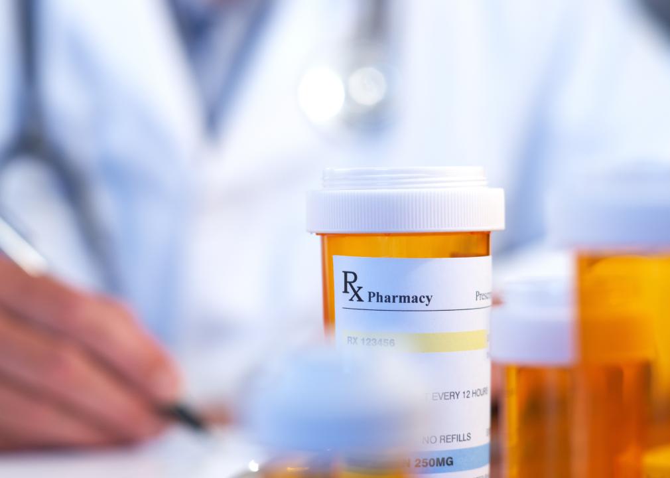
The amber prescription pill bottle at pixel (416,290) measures 1.3in across.
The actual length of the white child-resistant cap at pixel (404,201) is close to 1.5in.
